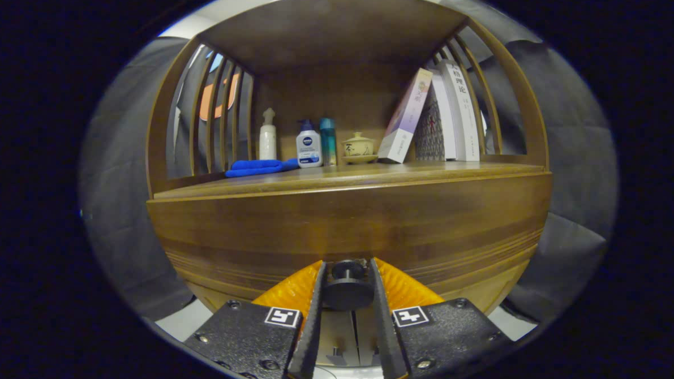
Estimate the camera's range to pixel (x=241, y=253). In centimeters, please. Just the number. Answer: 14.3
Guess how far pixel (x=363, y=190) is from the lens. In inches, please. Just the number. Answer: 5.0
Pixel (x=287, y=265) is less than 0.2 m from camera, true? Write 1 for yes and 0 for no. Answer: 1
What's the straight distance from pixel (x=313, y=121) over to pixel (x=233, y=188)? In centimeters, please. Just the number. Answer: 38.7
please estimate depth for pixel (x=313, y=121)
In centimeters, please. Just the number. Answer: 46.5
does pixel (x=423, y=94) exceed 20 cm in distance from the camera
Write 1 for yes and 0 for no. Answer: 1
